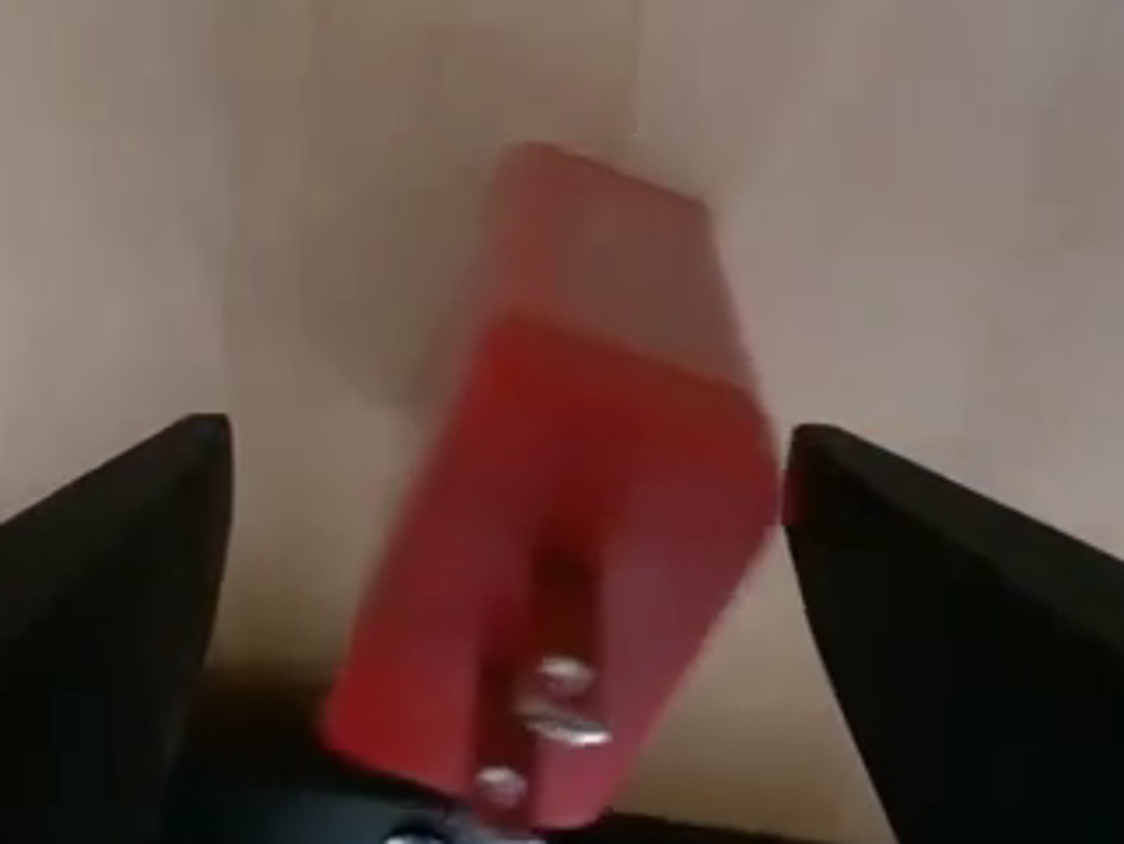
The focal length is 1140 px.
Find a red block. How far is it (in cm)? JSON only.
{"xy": [562, 488], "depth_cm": 9.3}
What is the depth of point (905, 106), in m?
0.128
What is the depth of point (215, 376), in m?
0.155
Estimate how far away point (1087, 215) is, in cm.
13.0
